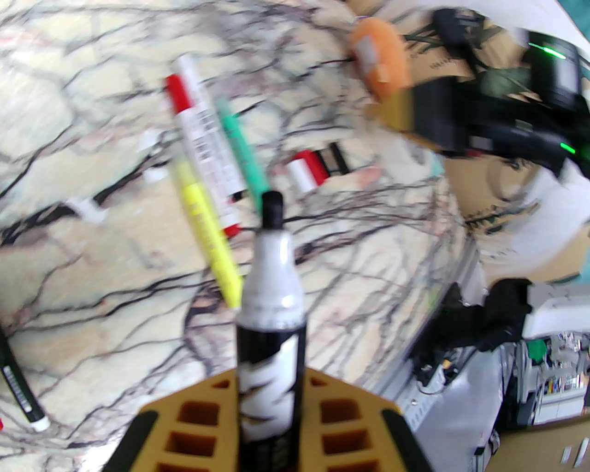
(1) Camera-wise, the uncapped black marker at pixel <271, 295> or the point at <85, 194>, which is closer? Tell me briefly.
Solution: It's the uncapped black marker at pixel <271, 295>.
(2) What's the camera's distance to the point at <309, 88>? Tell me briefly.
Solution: Close to 35.2 cm.
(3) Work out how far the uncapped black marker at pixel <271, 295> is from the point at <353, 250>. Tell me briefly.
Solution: Approximately 27.3 cm.
